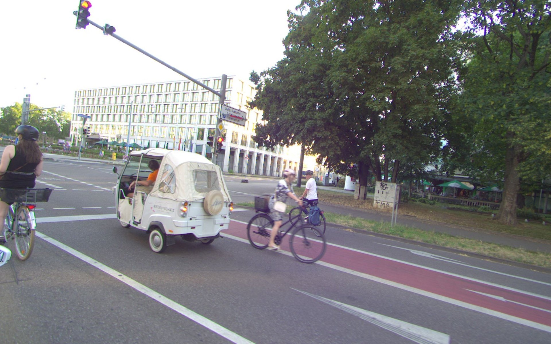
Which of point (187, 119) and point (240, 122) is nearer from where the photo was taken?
point (240, 122)

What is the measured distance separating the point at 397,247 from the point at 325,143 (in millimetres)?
7509

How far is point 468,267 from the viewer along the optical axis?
6944 mm

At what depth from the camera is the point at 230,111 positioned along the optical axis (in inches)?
598

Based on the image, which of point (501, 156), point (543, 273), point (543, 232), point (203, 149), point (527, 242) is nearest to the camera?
point (543, 273)

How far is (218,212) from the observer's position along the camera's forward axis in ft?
16.7

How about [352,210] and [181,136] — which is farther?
[181,136]

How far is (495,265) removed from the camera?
7.61m

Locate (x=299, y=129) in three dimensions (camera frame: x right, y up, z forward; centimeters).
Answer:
(120, 262, 1530)

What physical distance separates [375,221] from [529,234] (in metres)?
7.28

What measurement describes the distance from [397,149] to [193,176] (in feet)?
35.2

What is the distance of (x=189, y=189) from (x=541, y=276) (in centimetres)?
868

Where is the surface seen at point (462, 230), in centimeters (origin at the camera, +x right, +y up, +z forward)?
(843, -224, 1284)

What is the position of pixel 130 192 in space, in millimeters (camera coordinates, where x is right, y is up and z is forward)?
(-3071, -265, 5944)

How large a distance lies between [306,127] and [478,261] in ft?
29.1

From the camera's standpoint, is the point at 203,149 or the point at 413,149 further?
the point at 203,149

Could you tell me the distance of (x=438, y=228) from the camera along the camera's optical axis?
12776 millimetres

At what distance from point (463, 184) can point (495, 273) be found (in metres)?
35.8

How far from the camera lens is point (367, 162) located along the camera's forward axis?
1821 centimetres

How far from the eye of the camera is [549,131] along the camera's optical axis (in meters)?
8.67

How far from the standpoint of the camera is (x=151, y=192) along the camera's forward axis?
5551 mm

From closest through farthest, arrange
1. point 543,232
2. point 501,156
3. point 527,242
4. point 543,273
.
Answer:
point 543,273, point 527,242, point 543,232, point 501,156

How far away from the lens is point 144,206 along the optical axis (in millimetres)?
5027
